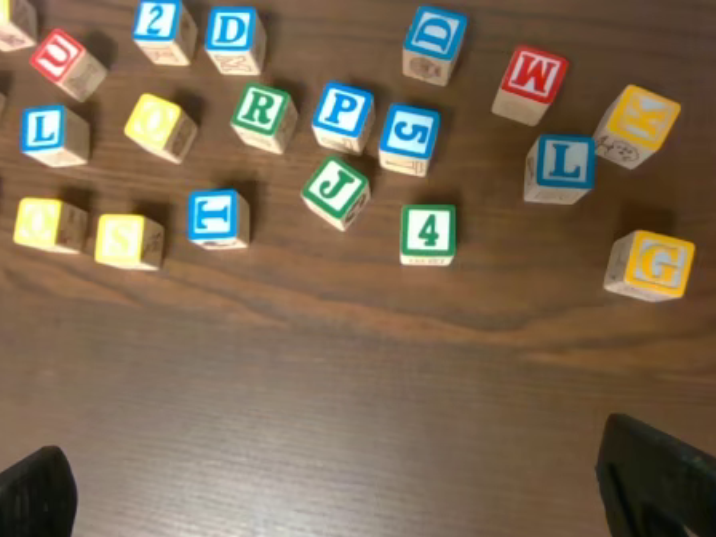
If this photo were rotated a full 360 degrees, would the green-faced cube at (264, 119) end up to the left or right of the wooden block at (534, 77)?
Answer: Left
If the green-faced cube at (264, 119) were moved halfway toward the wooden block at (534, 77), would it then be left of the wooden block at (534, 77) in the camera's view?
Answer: Yes
